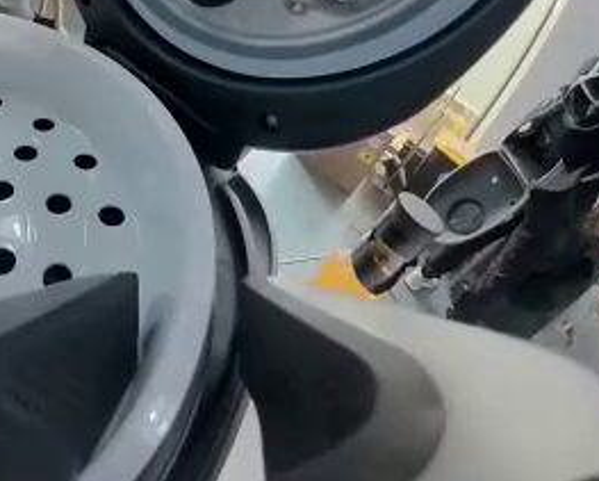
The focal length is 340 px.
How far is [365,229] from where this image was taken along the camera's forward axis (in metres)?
2.050

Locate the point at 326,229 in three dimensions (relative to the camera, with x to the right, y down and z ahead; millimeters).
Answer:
(142, -56, 1875)

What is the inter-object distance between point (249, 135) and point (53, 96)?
0.093 m

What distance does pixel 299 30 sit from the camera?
12.5 centimetres

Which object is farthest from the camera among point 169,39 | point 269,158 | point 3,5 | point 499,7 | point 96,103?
point 269,158

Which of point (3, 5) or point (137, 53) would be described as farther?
point (3, 5)

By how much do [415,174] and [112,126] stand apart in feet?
7.683

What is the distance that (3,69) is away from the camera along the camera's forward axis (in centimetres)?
10.2

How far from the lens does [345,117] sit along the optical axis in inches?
5.24

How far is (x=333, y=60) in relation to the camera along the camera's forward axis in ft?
0.407

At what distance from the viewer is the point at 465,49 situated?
0.106 metres

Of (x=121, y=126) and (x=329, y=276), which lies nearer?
(x=121, y=126)

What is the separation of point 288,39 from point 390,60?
4.4 cm

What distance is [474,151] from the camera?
232.9cm

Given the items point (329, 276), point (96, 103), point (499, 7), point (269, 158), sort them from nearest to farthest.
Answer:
point (499, 7)
point (96, 103)
point (329, 276)
point (269, 158)

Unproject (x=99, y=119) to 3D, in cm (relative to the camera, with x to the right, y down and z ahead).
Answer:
(-8.2, -4.6, 11.9)

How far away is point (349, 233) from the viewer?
1945 mm

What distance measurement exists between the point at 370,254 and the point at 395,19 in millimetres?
151

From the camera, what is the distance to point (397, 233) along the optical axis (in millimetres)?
217

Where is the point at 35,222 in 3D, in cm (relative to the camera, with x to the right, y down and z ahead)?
(-10.0, 0.0, 11.0)

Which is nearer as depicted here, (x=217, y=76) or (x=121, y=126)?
(x=121, y=126)

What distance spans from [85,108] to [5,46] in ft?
0.174

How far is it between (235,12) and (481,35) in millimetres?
102
